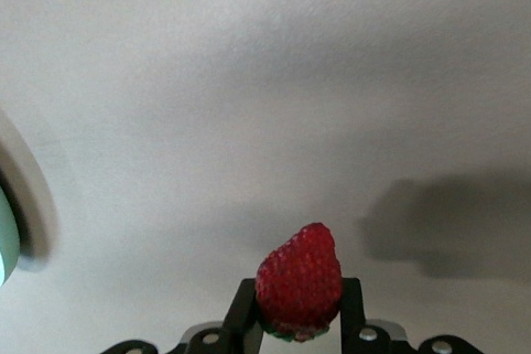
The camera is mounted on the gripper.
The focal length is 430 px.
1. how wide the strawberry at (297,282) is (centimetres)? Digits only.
2.9
